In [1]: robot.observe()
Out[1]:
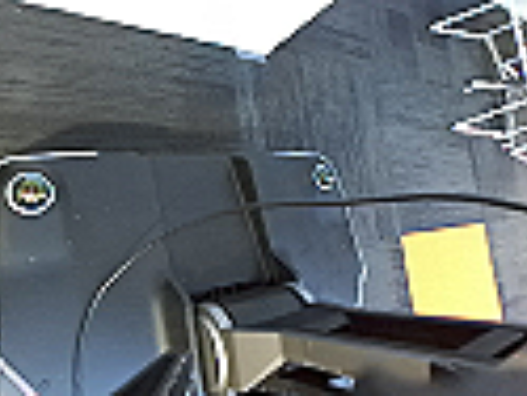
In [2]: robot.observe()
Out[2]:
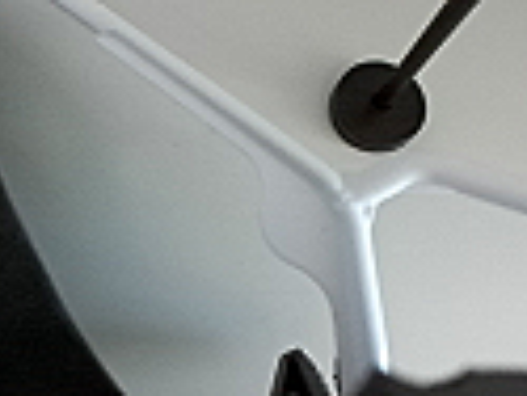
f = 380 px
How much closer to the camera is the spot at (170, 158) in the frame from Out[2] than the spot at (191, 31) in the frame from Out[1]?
86.2 cm

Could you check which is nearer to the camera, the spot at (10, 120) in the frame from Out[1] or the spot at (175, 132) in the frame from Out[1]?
The spot at (10, 120) in the frame from Out[1]

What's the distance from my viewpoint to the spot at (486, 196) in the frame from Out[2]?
Roughly 14.8 cm

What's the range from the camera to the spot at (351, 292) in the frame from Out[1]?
Roughly 75.3 cm

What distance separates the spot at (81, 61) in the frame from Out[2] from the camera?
Roughly 15.3 cm

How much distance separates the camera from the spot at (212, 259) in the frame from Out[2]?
Roughly 14.0 cm

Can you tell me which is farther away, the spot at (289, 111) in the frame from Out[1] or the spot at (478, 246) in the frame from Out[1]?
The spot at (478, 246) in the frame from Out[1]

